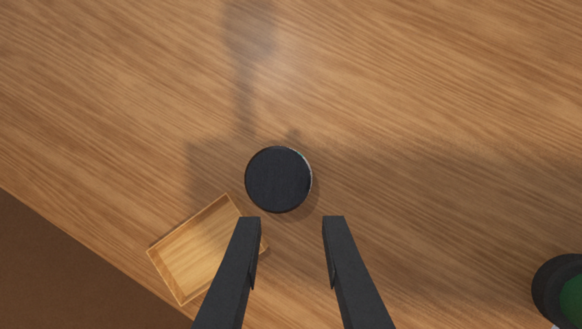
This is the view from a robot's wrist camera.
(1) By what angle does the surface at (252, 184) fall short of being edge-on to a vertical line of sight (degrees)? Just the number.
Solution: 90
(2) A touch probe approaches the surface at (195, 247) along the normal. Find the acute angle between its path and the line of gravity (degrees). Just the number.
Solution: 0
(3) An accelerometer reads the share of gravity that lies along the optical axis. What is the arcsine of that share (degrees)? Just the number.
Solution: 81
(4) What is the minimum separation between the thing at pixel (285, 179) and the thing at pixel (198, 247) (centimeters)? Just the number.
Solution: 2.7
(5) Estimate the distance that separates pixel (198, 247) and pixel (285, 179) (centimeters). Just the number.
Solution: 17.2
